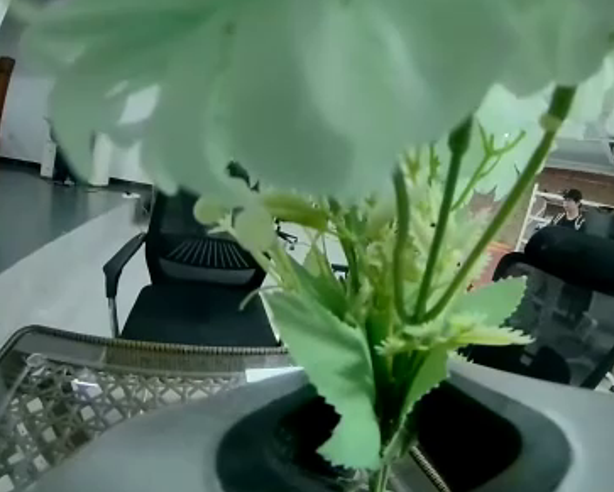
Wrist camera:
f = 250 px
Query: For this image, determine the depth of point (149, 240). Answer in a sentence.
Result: Point (149, 240) sits about 95.9 cm away.
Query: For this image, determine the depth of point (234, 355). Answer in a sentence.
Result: Point (234, 355) sits about 46.5 cm away.
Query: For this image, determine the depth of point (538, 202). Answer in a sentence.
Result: Point (538, 202) sits about 316.0 cm away.
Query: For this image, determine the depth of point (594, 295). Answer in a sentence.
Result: Point (594, 295) sits about 43.8 cm away.
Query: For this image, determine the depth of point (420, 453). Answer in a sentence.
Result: Point (420, 453) sits about 28.7 cm away.
